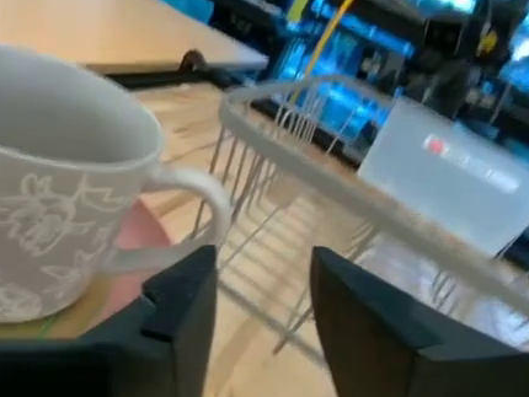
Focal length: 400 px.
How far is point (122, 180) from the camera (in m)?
0.150
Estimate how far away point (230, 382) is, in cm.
24.1
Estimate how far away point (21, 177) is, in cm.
13.0
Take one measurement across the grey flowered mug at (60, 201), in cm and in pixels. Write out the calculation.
True size ≈ 12.1 cm
Opposite edges: (49, 58), (68, 303)
Size in the image = √((68 - 49)² + (303 - 58)²) = 246 px
